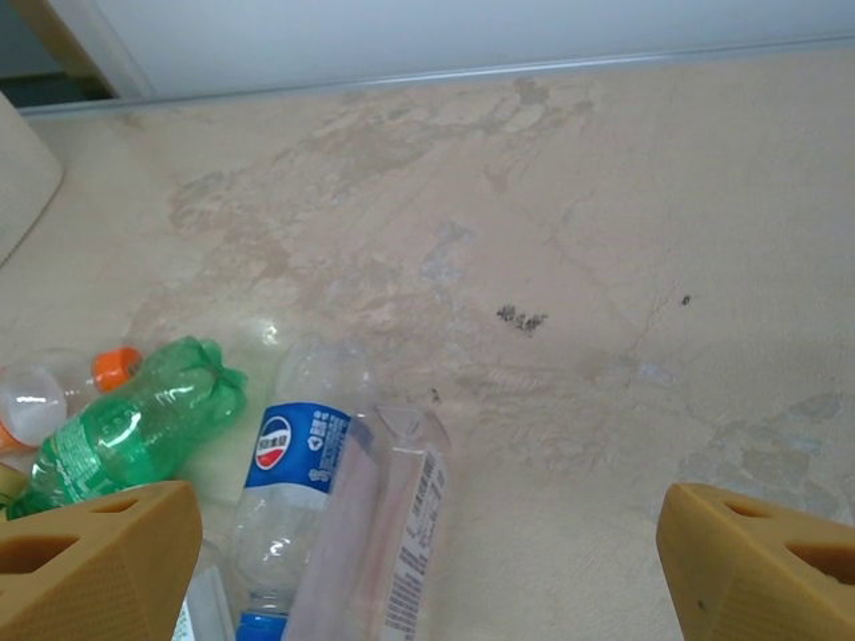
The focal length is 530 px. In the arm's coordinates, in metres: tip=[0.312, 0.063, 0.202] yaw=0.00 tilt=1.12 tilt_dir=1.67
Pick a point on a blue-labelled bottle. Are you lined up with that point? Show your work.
Blue-labelled bottle: at (286, 468)
Spot straight below the gripper: (508, 629)
Error right in the picture ≈ -0.097 m
Error up in the picture ≈ 0.063 m
Picture right, in the arm's axes = (cos(yaw), sin(yaw)) = (cos(0.00), sin(0.00)) = (1.000, 0.000)
Picture up, in the arm's axes = (-sin(yaw), cos(yaw)) = (0.000, 1.000)
Move = error right × picture right + error up × picture up = -0.097 × (1.000, 0.000) + 0.063 × (0.000, 1.000) = (-0.097, 0.063) m
New position = tip + move = (0.312, 0.063) + (-0.097, 0.063) = (0.215, 0.126) m
Distance to move = √((-0.097)² + 0.063²) = 0.116 m
Lined up (within 0.02 m)? 0.116 ≥ 0.02, so no
